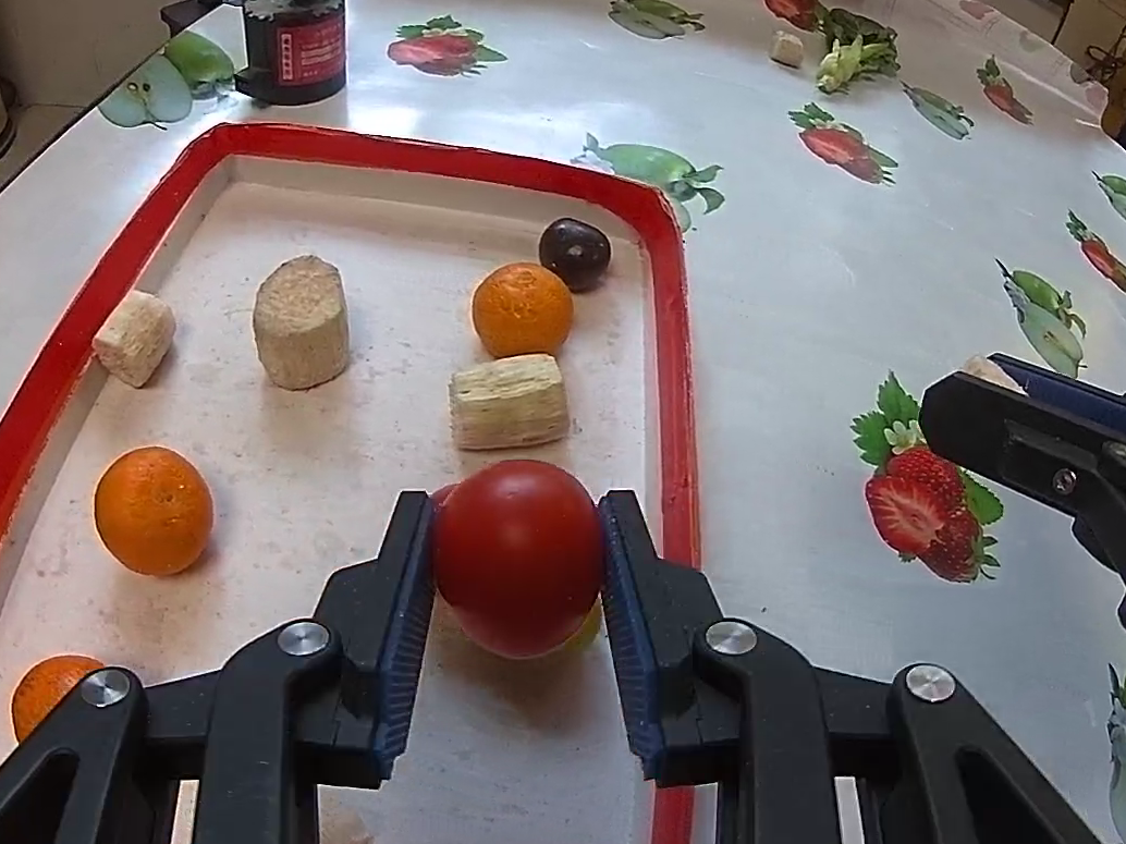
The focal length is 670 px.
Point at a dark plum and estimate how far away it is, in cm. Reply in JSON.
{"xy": [573, 253], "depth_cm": 25.4}
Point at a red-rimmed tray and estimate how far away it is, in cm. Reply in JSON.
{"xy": [685, 387], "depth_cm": 20.9}
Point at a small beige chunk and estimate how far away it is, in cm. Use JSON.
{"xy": [785, 46], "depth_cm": 46.1}
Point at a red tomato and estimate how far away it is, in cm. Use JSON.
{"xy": [518, 555], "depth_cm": 10.3}
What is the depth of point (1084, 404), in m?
0.12
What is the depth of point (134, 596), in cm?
16.3
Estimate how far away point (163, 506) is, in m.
0.16
